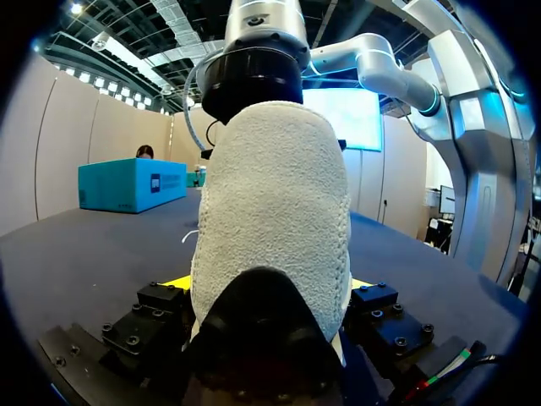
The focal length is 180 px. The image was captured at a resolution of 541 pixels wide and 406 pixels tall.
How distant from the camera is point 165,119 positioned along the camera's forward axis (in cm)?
231.5

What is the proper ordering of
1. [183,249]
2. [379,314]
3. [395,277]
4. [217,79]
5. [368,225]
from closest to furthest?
[379,314], [217,79], [395,277], [183,249], [368,225]

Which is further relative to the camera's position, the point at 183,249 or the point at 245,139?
the point at 183,249

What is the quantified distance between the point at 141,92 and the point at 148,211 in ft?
19.95

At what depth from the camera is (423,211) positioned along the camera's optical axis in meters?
2.02

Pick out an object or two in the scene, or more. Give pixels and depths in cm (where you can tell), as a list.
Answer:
- dark table (77,255)
- shoe (270,212): 6.5 cm
- teal box (131,187): 35.0 cm

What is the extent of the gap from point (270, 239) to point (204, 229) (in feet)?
0.09

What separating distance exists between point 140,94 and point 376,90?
6.28 m

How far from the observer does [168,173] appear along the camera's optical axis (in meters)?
0.53

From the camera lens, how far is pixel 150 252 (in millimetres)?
192

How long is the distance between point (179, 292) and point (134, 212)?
41.1 centimetres

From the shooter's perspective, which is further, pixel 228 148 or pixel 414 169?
pixel 414 169

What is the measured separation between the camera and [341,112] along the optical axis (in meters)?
1.46

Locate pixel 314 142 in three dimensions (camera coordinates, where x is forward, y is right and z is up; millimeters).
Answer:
(70, 19, 27)

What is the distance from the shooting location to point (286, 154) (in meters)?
0.07

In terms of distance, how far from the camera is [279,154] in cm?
6.8

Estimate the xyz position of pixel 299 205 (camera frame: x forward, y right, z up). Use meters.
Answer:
(0.066, 0.011, 0.001)

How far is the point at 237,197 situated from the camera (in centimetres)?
6.8
